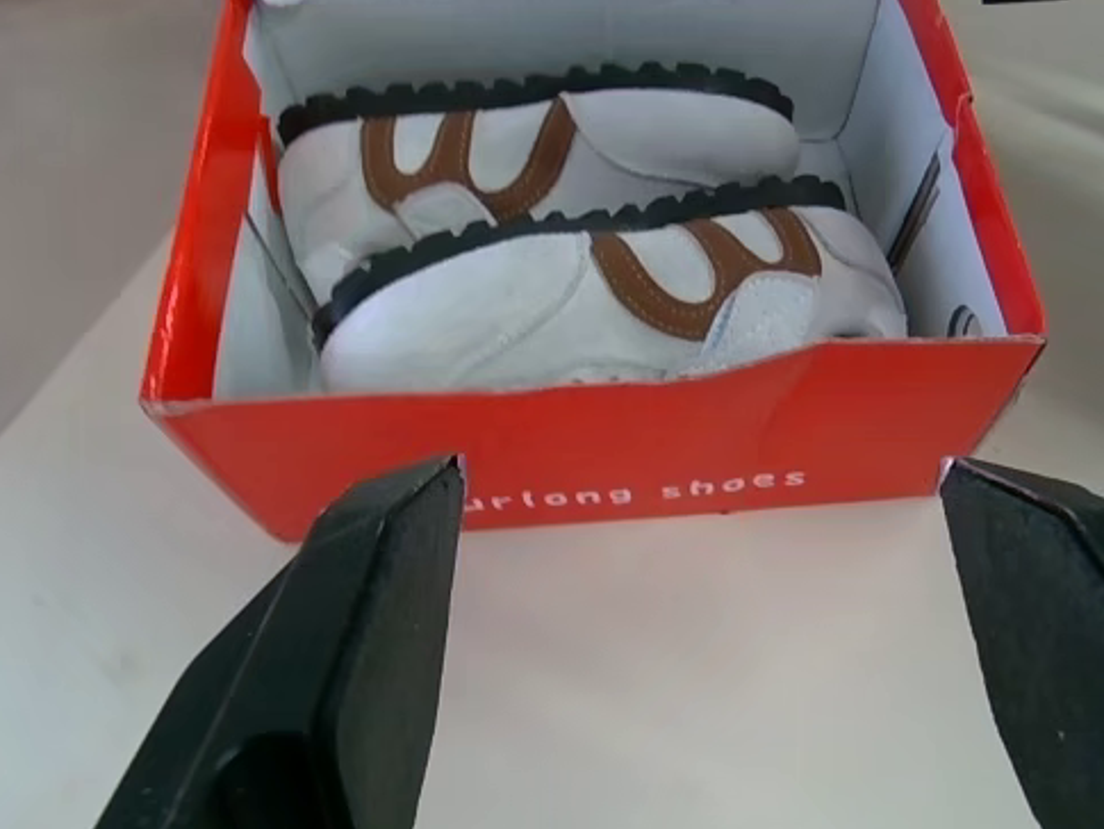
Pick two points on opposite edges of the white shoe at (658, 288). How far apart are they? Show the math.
True size ≈ 14.8 cm
Opposite edges: (319, 344), (881, 252)
Size in the image = √((881 - 319)² + (344 - 252)²) = 569 px
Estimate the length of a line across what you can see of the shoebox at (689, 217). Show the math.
True size ≈ 18.5 cm
Opposite edges: (180, 217), (1009, 217)
Size in the image = 1009 - 180 = 829 px
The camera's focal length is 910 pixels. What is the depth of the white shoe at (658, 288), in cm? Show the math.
Depth = focal length × true size / size in the image = 910 × 14.8 / 569 = 23.7 cm
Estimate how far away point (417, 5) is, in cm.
25.2
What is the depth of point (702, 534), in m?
0.227
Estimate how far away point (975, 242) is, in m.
0.212
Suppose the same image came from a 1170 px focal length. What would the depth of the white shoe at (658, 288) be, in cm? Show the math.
Depth = focal length × true size / size in the image = 1170 × 14.8 / 569 = 30.4 cm
